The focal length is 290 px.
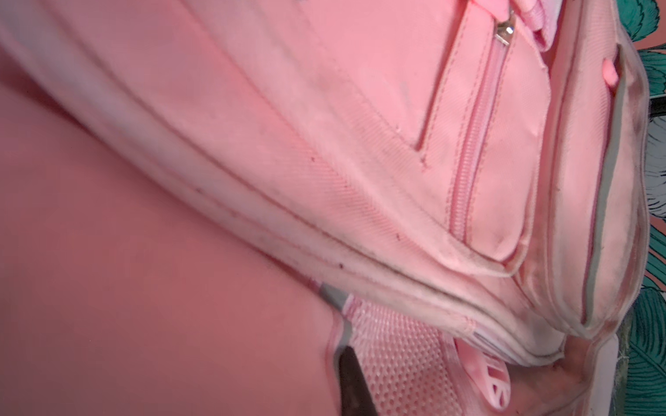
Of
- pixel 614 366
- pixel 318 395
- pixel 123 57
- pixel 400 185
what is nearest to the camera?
pixel 123 57

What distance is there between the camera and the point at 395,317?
0.11 meters

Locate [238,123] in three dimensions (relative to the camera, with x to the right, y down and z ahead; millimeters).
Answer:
(-20, -17, 63)

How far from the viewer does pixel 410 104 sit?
98 millimetres

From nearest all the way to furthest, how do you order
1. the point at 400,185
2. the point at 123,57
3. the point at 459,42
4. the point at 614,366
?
the point at 123,57
the point at 400,185
the point at 459,42
the point at 614,366

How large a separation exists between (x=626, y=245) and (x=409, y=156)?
0.668 ft

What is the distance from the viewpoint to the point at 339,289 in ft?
0.30

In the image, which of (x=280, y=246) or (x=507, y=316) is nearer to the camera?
(x=280, y=246)

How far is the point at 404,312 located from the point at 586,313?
0.14 meters

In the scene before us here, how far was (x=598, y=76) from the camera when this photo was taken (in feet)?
0.62

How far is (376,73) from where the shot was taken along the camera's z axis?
0.09m

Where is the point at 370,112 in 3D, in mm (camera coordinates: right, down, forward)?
(11, -26, 86)

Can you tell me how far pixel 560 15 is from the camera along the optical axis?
0.562 ft

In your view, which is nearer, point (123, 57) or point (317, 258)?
point (123, 57)

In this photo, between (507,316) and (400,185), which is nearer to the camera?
(400,185)

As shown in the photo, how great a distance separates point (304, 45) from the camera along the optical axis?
0.235ft

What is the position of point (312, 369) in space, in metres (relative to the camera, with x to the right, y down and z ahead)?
(-0.005, 0.037, 0.074)

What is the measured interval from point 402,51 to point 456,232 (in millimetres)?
65

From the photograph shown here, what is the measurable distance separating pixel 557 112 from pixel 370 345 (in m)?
0.16

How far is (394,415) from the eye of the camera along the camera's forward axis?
0.10 meters

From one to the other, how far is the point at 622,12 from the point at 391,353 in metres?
0.69

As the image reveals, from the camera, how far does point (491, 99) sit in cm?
13.0

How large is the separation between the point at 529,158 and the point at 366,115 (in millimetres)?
115
